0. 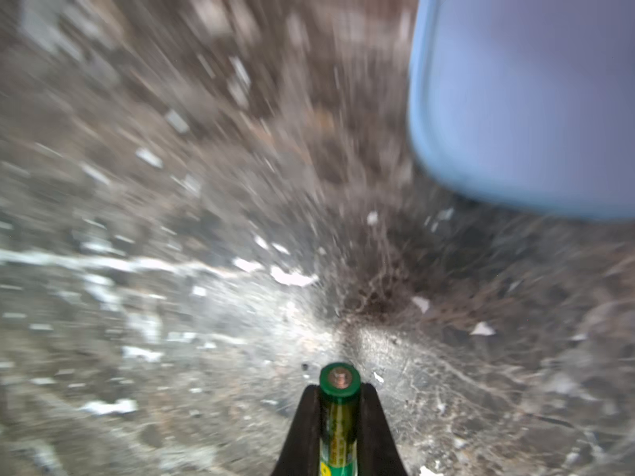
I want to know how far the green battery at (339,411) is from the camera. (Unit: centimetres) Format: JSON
{"result_cm": 8.2}
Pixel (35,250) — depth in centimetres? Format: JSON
{"result_cm": 14.2}
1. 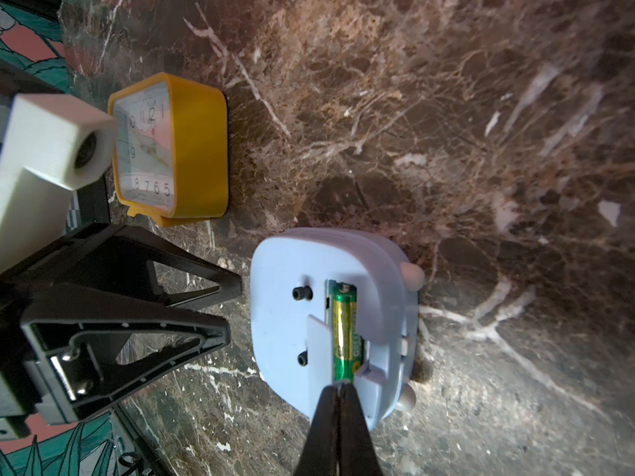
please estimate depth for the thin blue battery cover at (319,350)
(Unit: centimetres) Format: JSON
{"result_cm": 11.7}
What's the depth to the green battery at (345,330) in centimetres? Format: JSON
{"result_cm": 10.7}
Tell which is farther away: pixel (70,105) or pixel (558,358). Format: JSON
{"result": "pixel (70,105)"}
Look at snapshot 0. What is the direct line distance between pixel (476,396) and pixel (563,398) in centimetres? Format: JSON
{"result_cm": 3.7}
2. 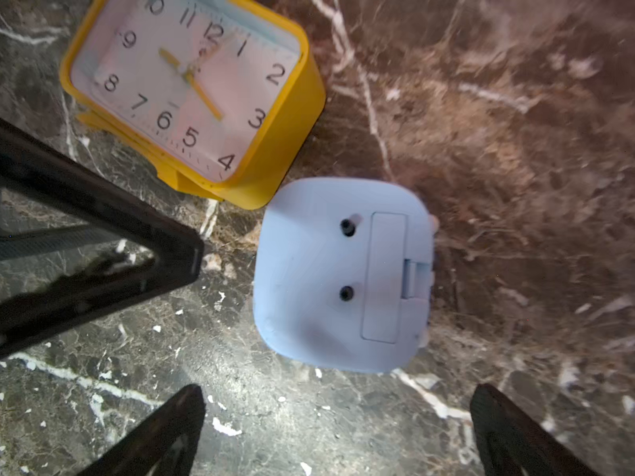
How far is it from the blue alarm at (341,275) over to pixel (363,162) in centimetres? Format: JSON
{"result_cm": 8.0}
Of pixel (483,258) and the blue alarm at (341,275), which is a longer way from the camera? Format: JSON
{"result": "pixel (483,258)"}
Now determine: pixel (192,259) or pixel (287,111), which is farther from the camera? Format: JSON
{"result": "pixel (287,111)"}
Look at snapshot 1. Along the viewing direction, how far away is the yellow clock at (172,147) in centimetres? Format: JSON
{"result_cm": 19.9}
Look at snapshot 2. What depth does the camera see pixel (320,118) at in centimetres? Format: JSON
{"result_cm": 18.2}
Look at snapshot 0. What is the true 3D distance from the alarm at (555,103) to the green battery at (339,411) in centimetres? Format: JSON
{"result_cm": 12.4}
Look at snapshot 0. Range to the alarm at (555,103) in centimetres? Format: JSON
{"result_cm": 9.0}
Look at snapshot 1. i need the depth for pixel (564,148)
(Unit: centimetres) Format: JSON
{"result_cm": 9.1}
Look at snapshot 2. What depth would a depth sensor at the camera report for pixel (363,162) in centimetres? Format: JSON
{"result_cm": 17.3}
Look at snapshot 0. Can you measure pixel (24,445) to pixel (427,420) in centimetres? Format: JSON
{"result_cm": 24.2}
